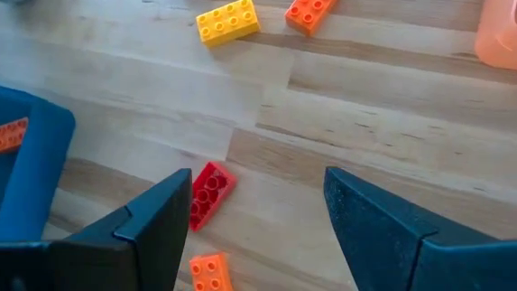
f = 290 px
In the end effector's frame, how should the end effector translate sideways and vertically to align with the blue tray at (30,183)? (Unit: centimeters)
Left: 23.7 centimeters, down: 11.2 centimeters

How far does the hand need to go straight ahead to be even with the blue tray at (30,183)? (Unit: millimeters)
182 millimeters

